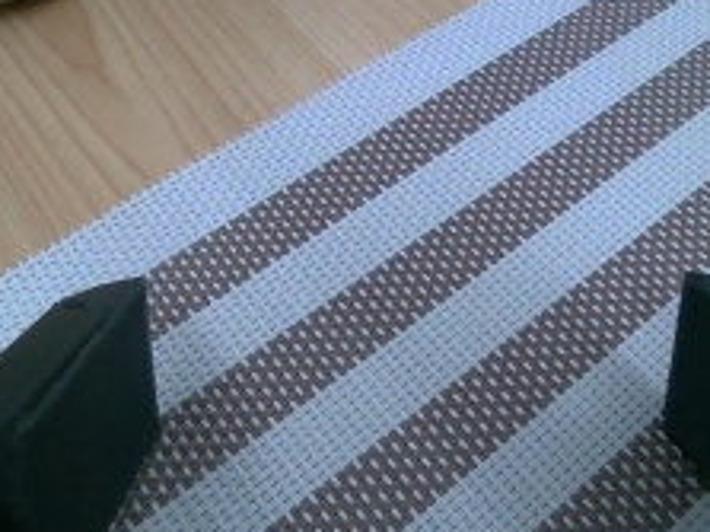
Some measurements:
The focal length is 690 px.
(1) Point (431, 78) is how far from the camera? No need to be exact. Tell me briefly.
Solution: Close to 0.14 m.
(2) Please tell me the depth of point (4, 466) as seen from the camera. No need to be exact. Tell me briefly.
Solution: 0.06 m, roughly.
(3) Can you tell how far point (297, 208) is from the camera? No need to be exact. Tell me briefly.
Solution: Estimated at 0.12 m.
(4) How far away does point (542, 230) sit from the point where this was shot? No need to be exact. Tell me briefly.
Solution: Estimated at 0.12 m.
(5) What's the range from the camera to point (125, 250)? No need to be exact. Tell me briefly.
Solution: 0.12 m, roughly.
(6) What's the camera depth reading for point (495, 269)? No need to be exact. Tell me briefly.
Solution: It's 0.12 m away.
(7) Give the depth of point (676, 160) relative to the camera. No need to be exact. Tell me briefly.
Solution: 0.13 m, roughly.
